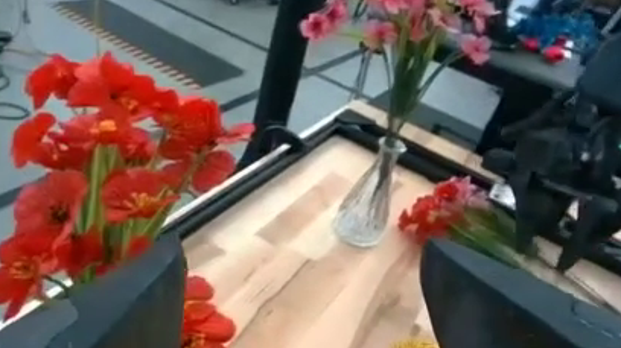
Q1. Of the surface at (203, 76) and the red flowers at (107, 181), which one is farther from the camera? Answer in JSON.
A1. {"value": "surface at (203, 76)"}

